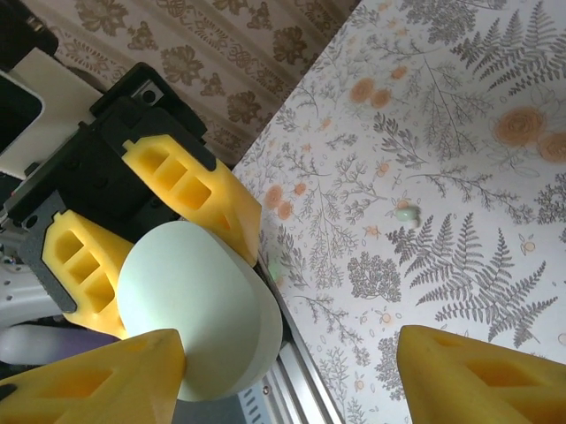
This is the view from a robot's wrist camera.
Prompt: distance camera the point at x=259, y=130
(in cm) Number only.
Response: 71.3

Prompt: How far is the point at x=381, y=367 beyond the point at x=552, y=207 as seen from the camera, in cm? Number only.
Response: 5.5

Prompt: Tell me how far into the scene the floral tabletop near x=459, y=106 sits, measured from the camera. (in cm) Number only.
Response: 37.2

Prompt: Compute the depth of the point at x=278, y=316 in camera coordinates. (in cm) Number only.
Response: 10.9

